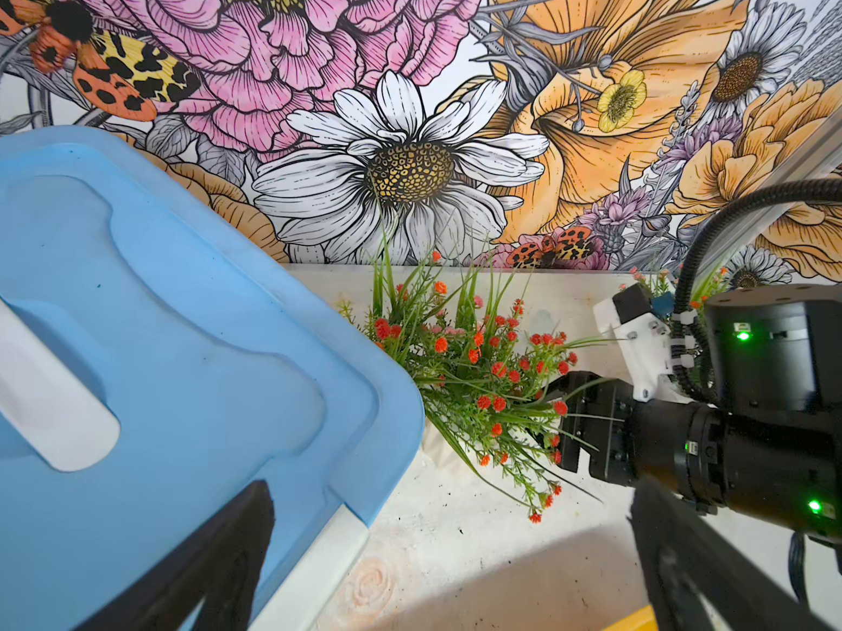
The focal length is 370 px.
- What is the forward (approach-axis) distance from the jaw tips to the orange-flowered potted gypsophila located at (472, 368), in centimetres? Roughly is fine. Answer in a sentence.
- The orange-flowered potted gypsophila located at (472, 368) lies ahead of the gripper tips, along the gripper axis, by 15 cm.
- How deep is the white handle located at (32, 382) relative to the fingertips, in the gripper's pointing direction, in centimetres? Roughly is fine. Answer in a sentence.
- The remaining forward travel before the fingers are even with the white handle located at (32, 382) is 7 cm.
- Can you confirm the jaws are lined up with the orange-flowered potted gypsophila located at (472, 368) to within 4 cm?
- no
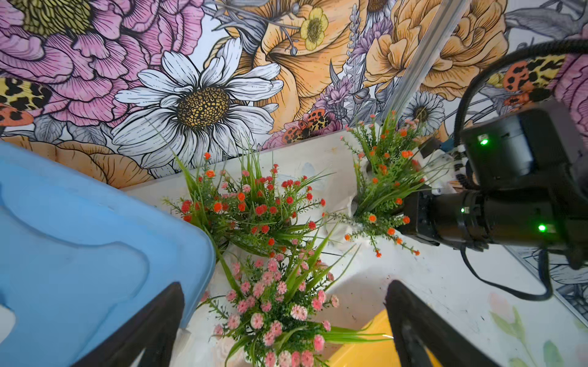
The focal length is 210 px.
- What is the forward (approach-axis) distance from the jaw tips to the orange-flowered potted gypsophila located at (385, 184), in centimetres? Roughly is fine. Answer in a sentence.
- The orange-flowered potted gypsophila located at (385, 184) lies ahead of the gripper tips, along the gripper axis, by 21 cm.
